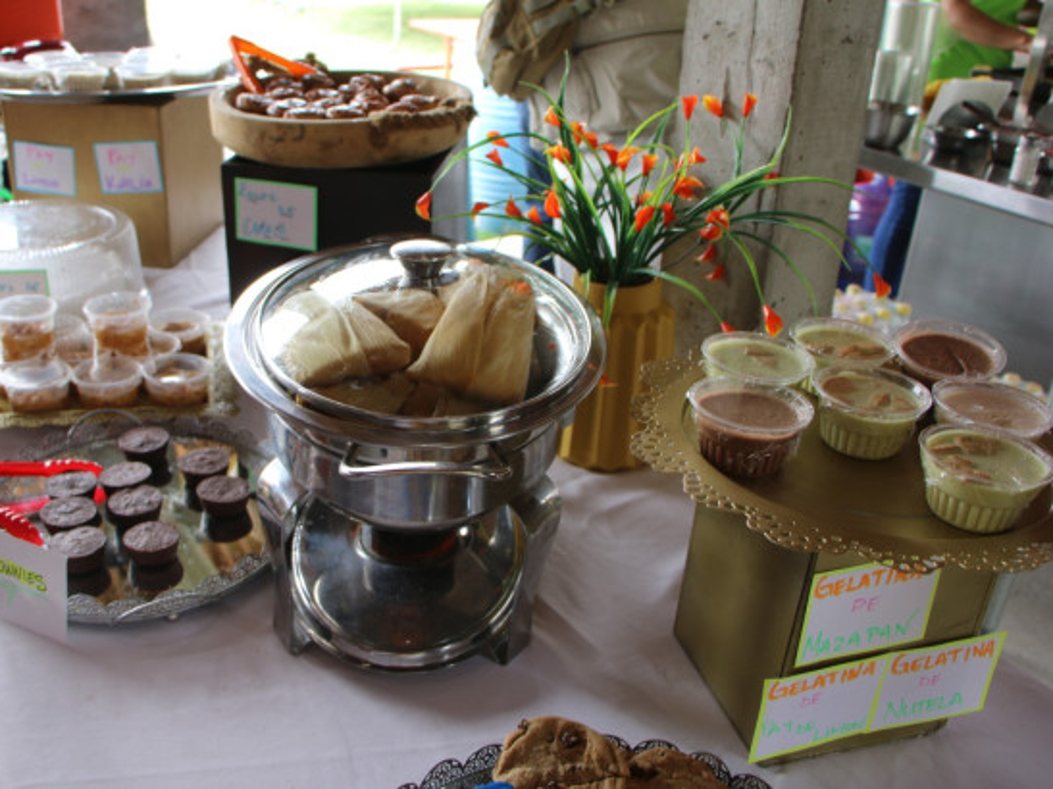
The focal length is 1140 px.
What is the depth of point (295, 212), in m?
1.317
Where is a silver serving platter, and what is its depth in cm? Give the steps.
Pixel: (195, 541)
Edges: (10, 457), (264, 568)
Apparent size = √((264 - 10)² + (568 - 457)²) = 277 px
Real size ≈ 24.3 cm
Depth = focal length × real size / apparent size = 1140 × 24.3 / 277 = 100.0 cm
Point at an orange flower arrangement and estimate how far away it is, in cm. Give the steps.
Pixel: (647, 201)
Edges: (447, 170), (886, 285)
Apparent size = √((886 - 447)² + (285 - 170)²) = 454 px
Real size ≈ 43.5 cm
Depth = focal length × real size / apparent size = 1140 × 43.5 / 454 = 109.2 cm
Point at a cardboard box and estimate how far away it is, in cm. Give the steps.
Pixel: (772, 614)
Edges: (680, 607), (976, 634)
Apparent size = √((976 - 680)² + (634 - 607)²) = 297 px
Real size ≈ 21.5 cm
Depth = focal length × real size / apparent size = 1140 × 21.5 / 297 = 82.5 cm
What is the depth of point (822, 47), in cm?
115.9
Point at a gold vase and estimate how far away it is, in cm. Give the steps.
Pixel: (620, 376)
Edges: (590, 468), (649, 281)
Apparent size = √((649 - 590)² + (468 - 281)²) = 196 px
Real size ≈ 19.1 cm
Depth = focal length × real size / apparent size = 1140 × 19.1 / 196 = 111.1 cm
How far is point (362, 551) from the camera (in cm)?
93.9
